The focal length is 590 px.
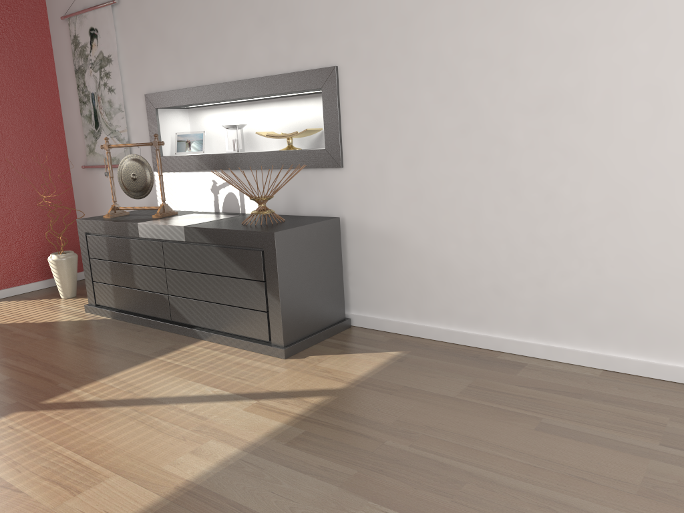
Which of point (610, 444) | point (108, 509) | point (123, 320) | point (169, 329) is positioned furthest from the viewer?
point (123, 320)

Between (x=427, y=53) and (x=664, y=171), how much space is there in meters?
1.12

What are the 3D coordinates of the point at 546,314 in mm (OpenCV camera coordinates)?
(896, 257, 2602)

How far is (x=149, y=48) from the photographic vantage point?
152 inches

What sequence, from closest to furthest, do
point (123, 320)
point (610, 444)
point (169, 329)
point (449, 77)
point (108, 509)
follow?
point (108, 509) < point (610, 444) < point (449, 77) < point (169, 329) < point (123, 320)

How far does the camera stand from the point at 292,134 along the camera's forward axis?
132 inches

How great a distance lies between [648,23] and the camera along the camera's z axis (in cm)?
216

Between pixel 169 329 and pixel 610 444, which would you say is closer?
pixel 610 444

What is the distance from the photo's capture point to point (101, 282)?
12.1 feet

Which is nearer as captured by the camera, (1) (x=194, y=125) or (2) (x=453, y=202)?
(2) (x=453, y=202)

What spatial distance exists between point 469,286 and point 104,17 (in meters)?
3.10

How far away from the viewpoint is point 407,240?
2.96m

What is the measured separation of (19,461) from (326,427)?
1.05 metres

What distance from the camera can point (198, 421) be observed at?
223cm

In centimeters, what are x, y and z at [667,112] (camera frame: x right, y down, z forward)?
(120, -53, 218)

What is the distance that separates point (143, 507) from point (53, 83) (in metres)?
3.87

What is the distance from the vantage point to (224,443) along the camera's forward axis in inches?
80.8

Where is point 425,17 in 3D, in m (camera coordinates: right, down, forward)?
(0.38, -1.08, 2.67)

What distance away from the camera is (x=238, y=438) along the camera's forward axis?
6.82ft

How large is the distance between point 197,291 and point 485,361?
1517 mm

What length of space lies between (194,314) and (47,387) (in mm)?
802

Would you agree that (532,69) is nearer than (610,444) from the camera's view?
No

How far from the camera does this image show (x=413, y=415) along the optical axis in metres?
2.18
